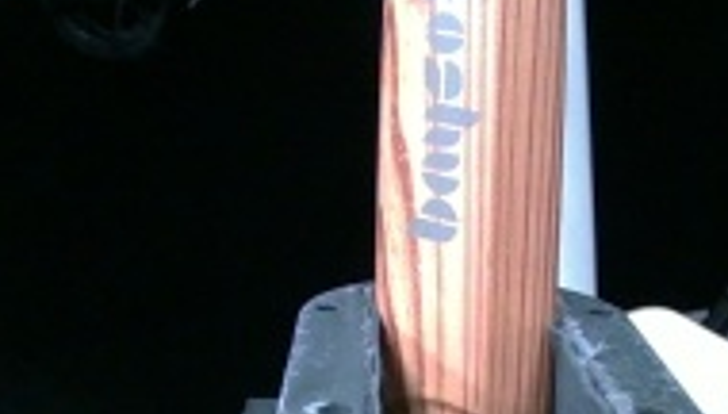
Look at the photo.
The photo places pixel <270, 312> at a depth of 122.4 centimetres.
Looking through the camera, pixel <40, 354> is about 112.6 centimetres away.
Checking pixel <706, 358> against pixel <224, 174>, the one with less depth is pixel <706, 358>.
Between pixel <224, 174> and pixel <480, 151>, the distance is 107.3 centimetres.
